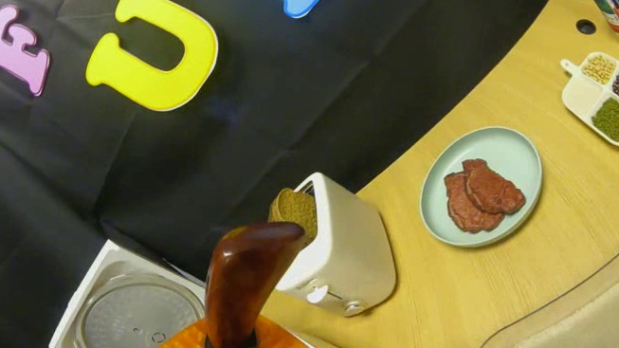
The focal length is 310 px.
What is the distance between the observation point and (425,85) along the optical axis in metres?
0.614

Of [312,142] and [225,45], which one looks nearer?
[225,45]

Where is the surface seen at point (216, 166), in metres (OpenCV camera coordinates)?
(-0.233, -0.023, 0.745)

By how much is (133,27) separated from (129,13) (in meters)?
0.040

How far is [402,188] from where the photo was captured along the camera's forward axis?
22.86 inches

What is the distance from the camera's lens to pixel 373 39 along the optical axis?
565 mm

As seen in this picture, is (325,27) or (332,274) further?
(325,27)

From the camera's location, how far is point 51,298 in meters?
0.671

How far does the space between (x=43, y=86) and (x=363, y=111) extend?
875 mm

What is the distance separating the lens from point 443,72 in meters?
0.591

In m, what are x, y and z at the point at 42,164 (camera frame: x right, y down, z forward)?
(-0.875, -0.050, 0.730)

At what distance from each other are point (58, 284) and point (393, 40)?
1266 millimetres

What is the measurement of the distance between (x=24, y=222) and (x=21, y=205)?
7.3 cm

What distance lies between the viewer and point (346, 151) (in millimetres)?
718

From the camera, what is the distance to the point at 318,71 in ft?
2.014

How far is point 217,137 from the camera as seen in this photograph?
703 millimetres

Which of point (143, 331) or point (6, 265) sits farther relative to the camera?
point (6, 265)
